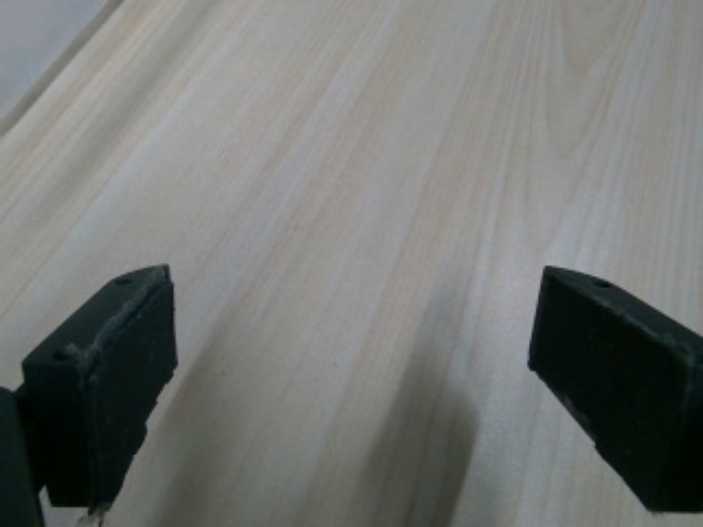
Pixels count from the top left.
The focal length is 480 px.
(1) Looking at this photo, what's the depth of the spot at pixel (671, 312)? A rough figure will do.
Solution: 0.14 meters
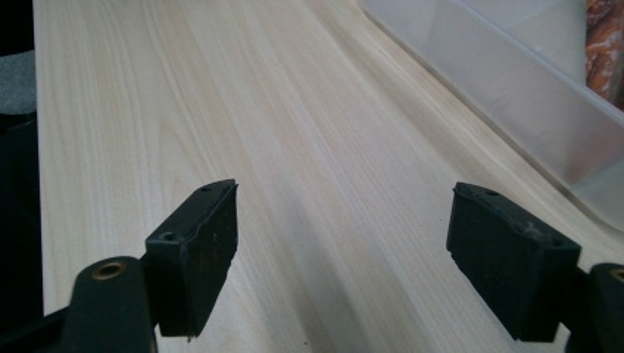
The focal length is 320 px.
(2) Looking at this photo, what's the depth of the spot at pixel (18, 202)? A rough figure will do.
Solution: 0.24 meters
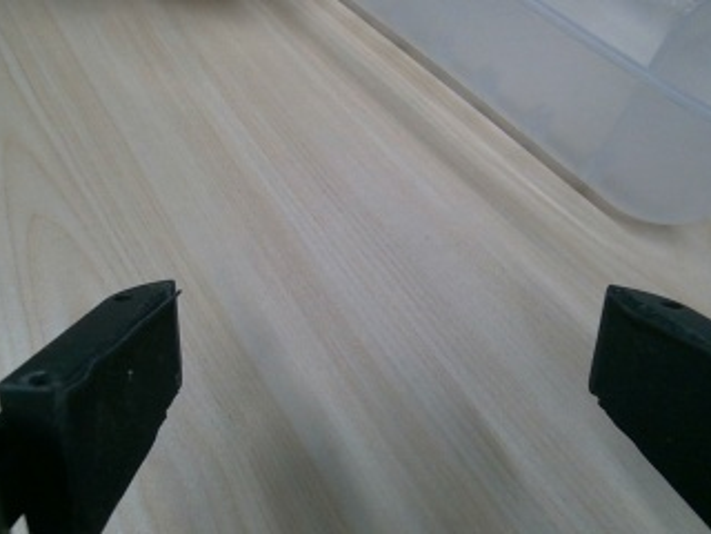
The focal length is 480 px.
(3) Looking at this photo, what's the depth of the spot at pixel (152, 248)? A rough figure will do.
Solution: 0.15 meters
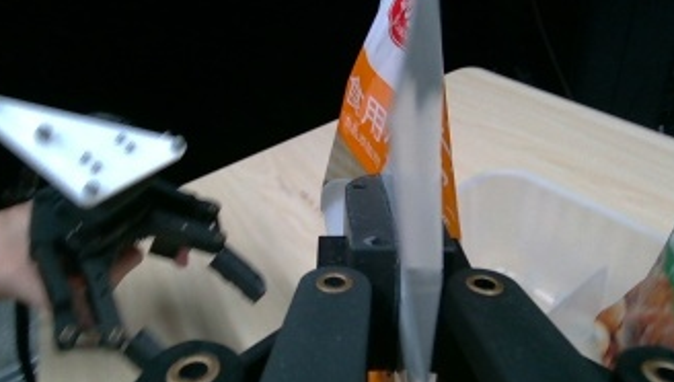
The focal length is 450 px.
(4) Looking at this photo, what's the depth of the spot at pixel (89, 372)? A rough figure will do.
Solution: 0.34 meters
